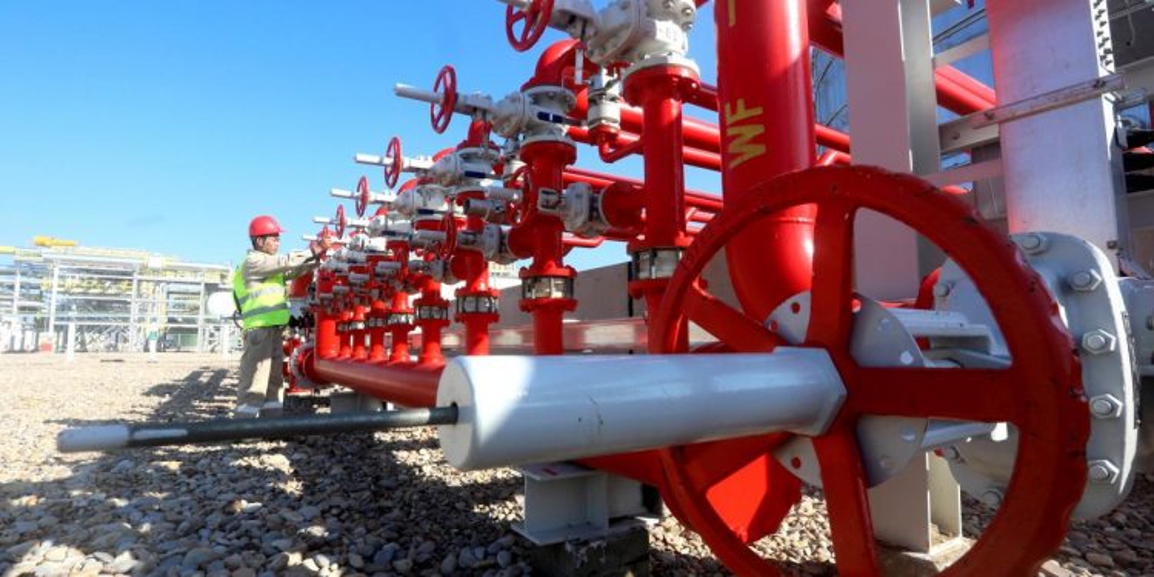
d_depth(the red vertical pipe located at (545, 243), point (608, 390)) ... 6 ft
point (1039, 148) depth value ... 7 ft
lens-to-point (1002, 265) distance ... 5 ft
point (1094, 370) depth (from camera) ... 5 ft
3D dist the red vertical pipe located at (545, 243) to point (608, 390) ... 6 ft
